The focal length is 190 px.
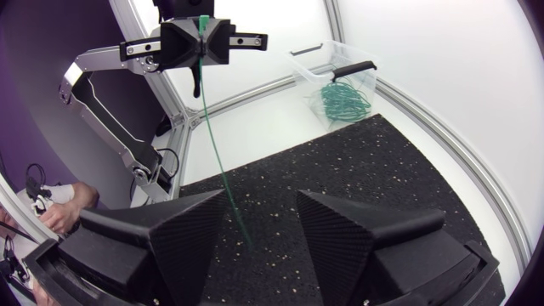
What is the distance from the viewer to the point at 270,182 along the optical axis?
41.7 cm

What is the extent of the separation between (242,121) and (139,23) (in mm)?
547

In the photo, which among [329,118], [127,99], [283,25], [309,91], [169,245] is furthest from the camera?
[127,99]

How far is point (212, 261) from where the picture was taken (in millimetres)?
308

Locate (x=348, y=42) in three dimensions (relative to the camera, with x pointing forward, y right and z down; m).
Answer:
(0.652, 0.344, -0.407)

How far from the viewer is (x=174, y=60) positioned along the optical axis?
0.511 ft

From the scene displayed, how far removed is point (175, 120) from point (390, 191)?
75.9cm

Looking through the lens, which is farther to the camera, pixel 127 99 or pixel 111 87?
pixel 127 99

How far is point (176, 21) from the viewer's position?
0.451 feet

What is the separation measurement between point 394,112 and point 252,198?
0.460 metres

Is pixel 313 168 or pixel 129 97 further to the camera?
pixel 129 97

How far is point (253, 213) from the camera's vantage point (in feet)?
1.211

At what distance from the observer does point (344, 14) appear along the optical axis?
1.869 ft

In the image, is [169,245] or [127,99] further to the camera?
[127,99]

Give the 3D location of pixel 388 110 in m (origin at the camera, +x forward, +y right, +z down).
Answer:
(0.478, 0.364, -0.096)

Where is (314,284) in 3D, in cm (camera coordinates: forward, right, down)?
(23.1, 7.8, 21.6)

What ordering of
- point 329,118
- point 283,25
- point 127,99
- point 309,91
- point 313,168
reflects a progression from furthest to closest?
point 127,99
point 283,25
point 309,91
point 329,118
point 313,168

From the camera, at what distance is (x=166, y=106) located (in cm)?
69.7

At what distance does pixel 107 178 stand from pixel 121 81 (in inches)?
40.31

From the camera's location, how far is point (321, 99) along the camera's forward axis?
43.1 centimetres

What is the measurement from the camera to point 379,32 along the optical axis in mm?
449

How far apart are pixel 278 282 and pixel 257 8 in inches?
30.95

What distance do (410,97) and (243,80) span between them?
0.611 metres
